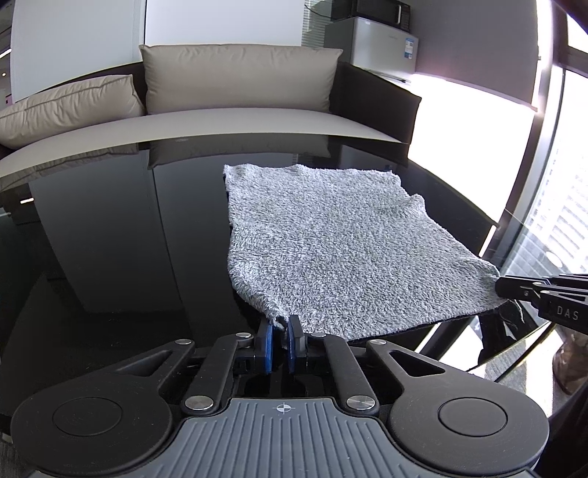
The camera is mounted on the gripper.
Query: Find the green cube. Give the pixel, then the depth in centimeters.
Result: I can't tell, because I don't see any green cube.
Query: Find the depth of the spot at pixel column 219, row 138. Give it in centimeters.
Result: 55.0 centimetres.
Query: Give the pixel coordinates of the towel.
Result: column 331, row 243
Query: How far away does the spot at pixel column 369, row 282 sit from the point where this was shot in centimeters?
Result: 21.8 centimetres.
